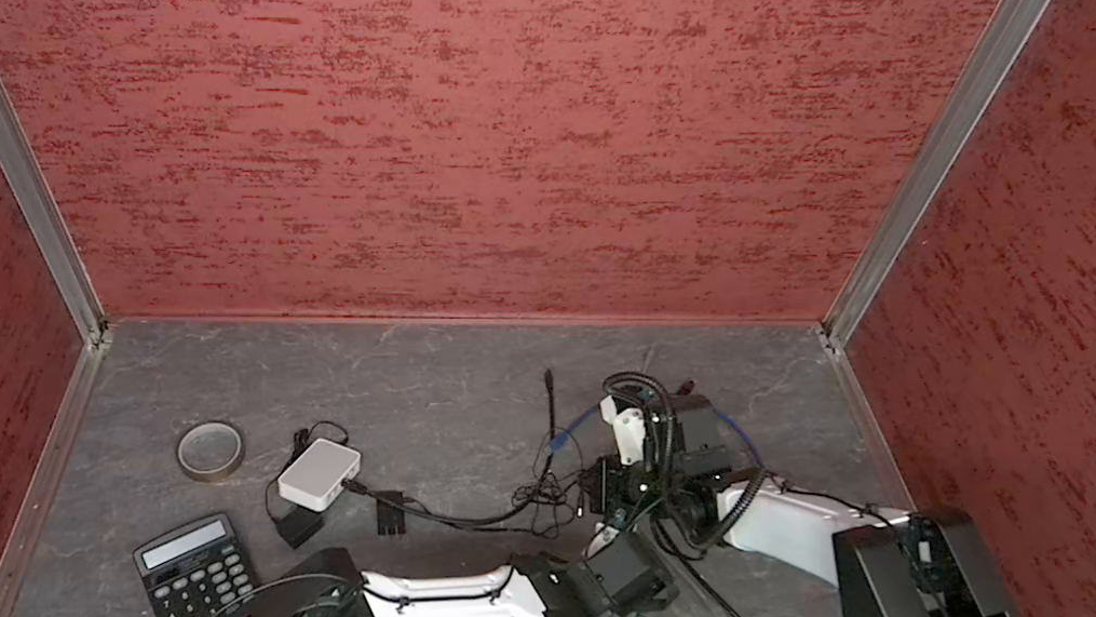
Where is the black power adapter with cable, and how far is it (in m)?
(295, 525), 0.986 m
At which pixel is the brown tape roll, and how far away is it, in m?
(206, 451), 1.081 m
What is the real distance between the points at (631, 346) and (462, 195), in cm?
35.9
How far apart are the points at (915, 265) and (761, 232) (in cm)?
21.0
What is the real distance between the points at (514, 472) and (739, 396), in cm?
36.7
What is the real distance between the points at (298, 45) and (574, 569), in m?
0.68
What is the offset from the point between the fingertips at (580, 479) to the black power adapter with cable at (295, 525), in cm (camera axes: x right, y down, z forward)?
-36.0, 5.8, -0.4
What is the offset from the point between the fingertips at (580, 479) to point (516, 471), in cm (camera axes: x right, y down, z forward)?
-7.1, -0.1, 8.6
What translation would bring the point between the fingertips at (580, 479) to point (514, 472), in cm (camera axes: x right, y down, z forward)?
-7.4, 0.0, 8.9
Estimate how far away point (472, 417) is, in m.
1.13
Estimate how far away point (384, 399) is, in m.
1.15
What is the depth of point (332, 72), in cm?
94.8
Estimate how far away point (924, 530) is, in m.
0.55
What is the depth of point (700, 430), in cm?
78.6
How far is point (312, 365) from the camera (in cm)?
118.6
